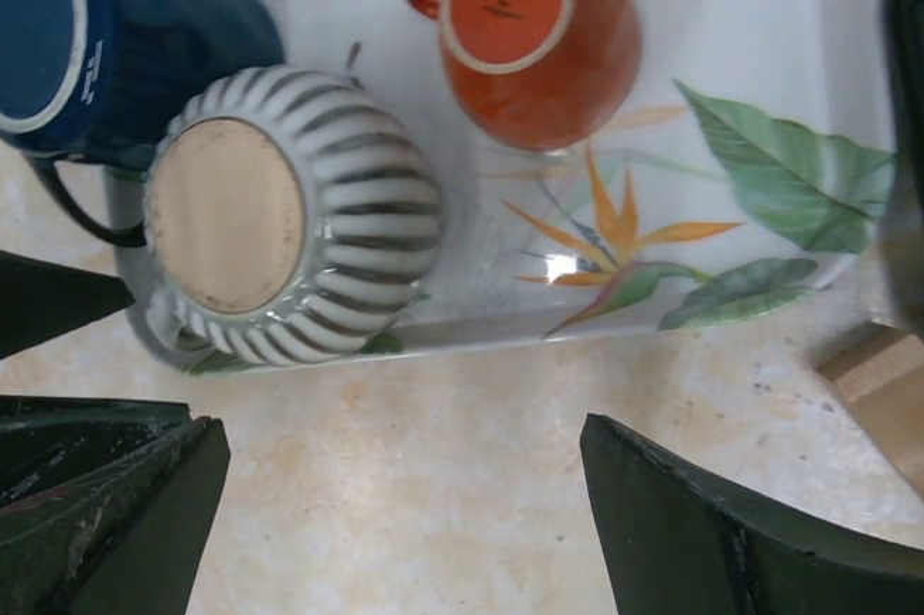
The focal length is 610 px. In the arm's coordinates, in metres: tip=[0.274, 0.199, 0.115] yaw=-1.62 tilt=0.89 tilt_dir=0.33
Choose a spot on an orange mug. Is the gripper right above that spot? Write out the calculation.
Orange mug: at (541, 55)
Where the gripper would land: (513, 381)
Gap right in the image ≈ 0.024 m
Gap up in the image ≈ 0.097 m
Image right, in the arm's axes = (cos(yaw), sin(yaw)) = (cos(-1.62), sin(-1.62)) = (-0.049, -0.999)
Image up, in the arm's axes = (-sin(yaw), cos(yaw)) = (0.999, -0.049)
Move = gap right × image right + gap up × image up = 0.024 × (-0.049, -0.999) + 0.097 × (0.999, -0.049) = (0.096, -0.029) m
Goal = tip + move = (0.274, 0.199) + (0.096, -0.029) = (0.370, 0.170) m
Length of the move = √(0.096² + (-0.029)²) = 0.100 m
Lined up (within 0.02 m)? 0.100 ≥ 0.02, so no
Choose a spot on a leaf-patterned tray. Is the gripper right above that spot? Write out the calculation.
Leaf-patterned tray: at (699, 215)
Where the gripper would land: (513, 381)
Gap right in the image ≈ 0.065 m
Gap up in the image ≈ 0.060 m
Image right, in the arm's axes = (cos(yaw), sin(yaw)) = (cos(-1.62), sin(-1.62)) = (-0.049, -0.999)
Image up, in the arm's axes = (-sin(yaw), cos(yaw)) = (0.999, -0.049)
Move = gap right × image right + gap up × image up = 0.065 × (-0.049, -0.999) + 0.060 × (0.999, -0.049) = (0.057, -0.068) m
Goal = tip + move = (0.274, 0.199) + (0.057, -0.068) = (0.331, 0.131) m
Length of the move = √(0.057² + (-0.068)²) = 0.089 m
Lined up (within 0.02 m)? 0.089 ≥ 0.02, so no
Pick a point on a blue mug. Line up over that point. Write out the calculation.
Blue mug: at (82, 69)
Where the gripper would land: (513, 381)
Gap right in the image ≈ -0.113 m
Gap up in the image ≈ 0.103 m
Image right, in the arm's axes = (cos(yaw), sin(yaw)) = (cos(-1.62), sin(-1.62)) = (-0.049, -0.999)
Image up, in the arm's axes = (-sin(yaw), cos(yaw)) = (0.999, -0.049)
Move = gap right × image right + gap up × image up = -0.113 × (-0.049, -0.999) + 0.103 × (0.999, -0.049) = (0.108, 0.108) m
Goal = tip + move = (0.274, 0.199) + (0.108, 0.108) = (0.382, 0.307) m
Length of the move = √(0.108² + 0.108²) = 0.153 m
Lined up already (within 0.02 m)? 0.153 ≥ 0.02, so no
